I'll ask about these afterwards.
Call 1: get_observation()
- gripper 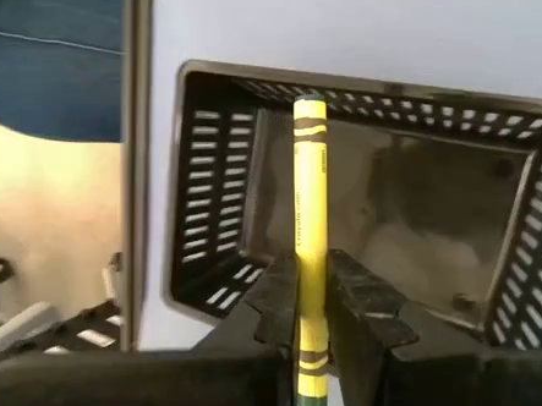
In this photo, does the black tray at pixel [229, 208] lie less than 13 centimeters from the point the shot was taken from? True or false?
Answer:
False.
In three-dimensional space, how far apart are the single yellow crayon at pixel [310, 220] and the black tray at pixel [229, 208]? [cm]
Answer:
About 11.4 centimeters.
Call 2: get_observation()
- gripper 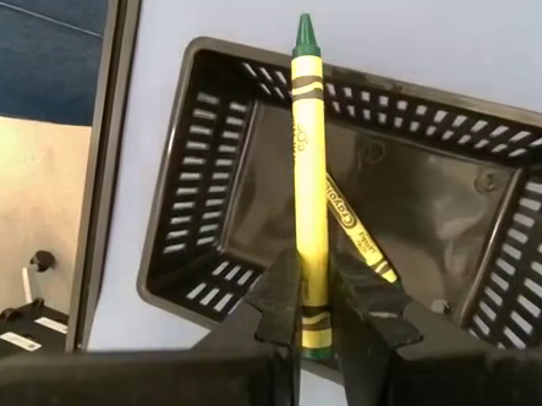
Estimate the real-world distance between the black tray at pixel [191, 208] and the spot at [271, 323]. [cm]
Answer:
About 12.9 centimeters.
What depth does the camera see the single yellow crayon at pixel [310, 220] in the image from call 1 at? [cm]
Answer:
About 10.3 centimeters.
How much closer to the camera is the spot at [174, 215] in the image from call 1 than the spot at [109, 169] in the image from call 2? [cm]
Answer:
5.7 centimeters.
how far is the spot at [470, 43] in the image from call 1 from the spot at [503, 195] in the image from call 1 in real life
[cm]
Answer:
About 6.5 centimeters.
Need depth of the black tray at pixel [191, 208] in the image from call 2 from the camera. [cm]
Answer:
About 18.9 centimeters.
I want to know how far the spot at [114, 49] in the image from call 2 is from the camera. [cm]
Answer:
About 23.1 centimeters.
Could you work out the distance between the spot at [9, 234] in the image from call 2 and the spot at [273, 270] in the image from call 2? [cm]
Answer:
About 137.3 centimeters.
